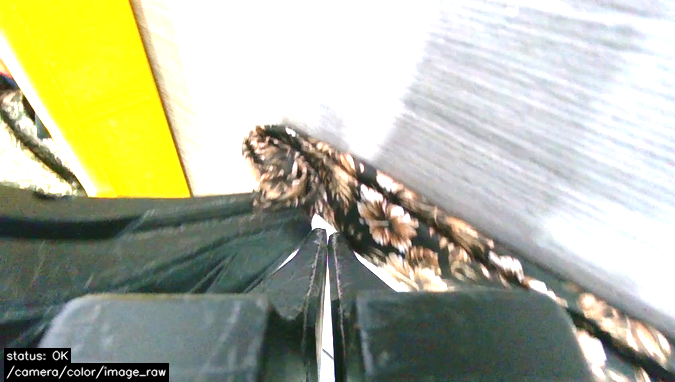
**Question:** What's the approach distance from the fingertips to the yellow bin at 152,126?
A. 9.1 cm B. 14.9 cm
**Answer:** A

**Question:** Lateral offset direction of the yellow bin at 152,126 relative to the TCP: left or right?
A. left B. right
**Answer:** A

